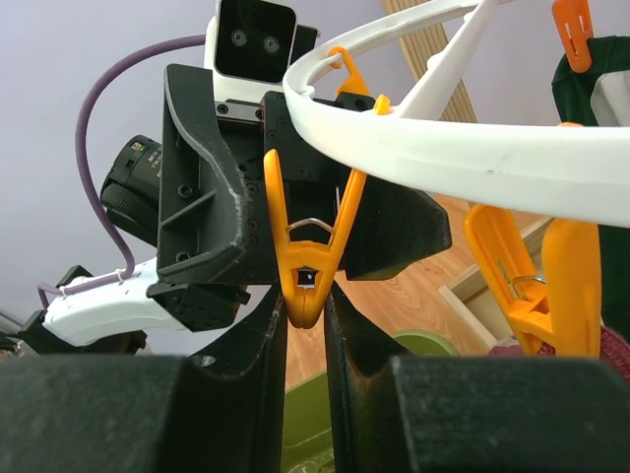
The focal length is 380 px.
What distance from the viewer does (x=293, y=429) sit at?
0.557 meters

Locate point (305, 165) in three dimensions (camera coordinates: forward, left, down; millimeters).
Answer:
(199, 3, -36)

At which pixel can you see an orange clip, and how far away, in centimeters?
(306, 251), 12.2 centimeters

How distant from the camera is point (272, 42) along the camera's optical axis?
0.212 metres

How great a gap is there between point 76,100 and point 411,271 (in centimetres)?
70.1

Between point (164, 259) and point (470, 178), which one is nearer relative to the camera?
point (470, 178)

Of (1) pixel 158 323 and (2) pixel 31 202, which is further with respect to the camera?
(2) pixel 31 202

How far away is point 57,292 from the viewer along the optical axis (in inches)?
17.15

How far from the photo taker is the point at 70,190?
73.3 cm

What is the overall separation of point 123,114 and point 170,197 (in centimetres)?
65.4

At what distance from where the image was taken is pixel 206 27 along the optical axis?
67.6cm

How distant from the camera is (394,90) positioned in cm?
81.7

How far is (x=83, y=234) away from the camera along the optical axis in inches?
30.51

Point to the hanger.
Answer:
[472, 159]

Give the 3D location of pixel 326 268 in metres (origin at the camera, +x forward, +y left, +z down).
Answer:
(0.121, -0.005, 0.011)

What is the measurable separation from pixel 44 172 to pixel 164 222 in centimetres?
71.8

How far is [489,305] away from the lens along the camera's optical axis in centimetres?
60.7

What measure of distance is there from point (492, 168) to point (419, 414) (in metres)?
0.054

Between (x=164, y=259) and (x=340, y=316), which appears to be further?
(x=164, y=259)
